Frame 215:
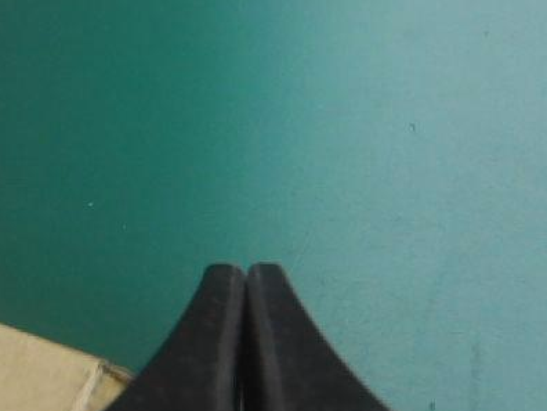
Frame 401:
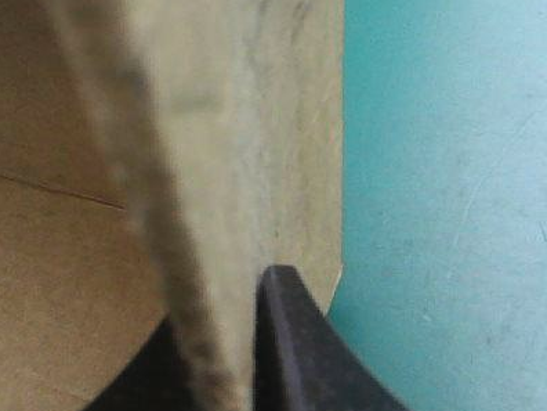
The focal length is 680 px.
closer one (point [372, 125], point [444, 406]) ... point [444, 406]
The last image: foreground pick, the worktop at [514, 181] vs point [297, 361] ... point [297, 361]
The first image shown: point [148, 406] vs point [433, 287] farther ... point [433, 287]
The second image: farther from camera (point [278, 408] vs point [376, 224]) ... point [376, 224]
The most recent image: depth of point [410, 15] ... 29.1 cm
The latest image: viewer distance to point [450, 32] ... 28.2 cm
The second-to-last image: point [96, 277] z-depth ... 46.9 cm
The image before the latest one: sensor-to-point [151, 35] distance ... 53.6 cm
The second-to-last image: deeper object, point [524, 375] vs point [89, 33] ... point [89, 33]
